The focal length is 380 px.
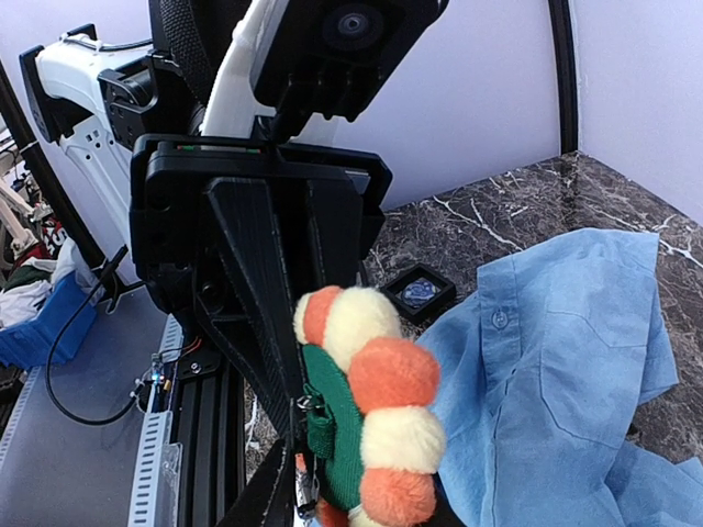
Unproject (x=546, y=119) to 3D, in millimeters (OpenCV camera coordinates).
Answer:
(421, -297, 656)

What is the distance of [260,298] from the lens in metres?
0.098

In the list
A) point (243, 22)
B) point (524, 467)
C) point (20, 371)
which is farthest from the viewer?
point (20, 371)

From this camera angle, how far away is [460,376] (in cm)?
24.7

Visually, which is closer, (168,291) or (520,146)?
(168,291)

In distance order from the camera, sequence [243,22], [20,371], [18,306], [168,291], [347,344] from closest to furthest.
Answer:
[347,344], [243,22], [168,291], [18,306], [20,371]

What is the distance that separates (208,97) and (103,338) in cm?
61.0

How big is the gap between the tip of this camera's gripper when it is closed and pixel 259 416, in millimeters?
331

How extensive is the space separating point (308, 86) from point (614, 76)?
0.696 m

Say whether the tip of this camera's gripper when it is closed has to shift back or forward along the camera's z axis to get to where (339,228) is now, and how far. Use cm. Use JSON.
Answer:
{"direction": "forward", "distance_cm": 2.5}

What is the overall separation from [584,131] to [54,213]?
3.505 ft

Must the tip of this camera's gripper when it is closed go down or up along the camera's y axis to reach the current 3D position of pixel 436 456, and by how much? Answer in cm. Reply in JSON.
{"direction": "up", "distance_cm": 1.9}

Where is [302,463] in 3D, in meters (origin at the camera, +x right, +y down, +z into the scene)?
(-0.010, 0.052, 0.089)

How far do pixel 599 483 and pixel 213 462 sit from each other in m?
0.363

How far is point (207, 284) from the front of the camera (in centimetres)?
13.2

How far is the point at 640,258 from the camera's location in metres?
0.211

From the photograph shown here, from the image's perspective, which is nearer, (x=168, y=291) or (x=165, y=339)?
(x=168, y=291)

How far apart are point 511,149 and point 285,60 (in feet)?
2.313

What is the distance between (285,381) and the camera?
9.2cm

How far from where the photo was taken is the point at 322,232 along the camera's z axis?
0.115 m

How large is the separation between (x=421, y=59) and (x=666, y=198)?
1.582ft

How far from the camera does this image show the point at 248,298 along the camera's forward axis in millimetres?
101

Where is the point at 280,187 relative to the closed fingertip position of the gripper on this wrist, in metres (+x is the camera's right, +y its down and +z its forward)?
(-0.020, -0.077, 0.025)

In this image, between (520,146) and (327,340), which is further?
(520,146)

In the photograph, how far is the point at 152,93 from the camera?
186 mm

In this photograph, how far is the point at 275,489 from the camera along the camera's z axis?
68mm

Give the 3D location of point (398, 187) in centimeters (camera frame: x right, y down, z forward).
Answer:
(10.3, -14.0, 67.1)
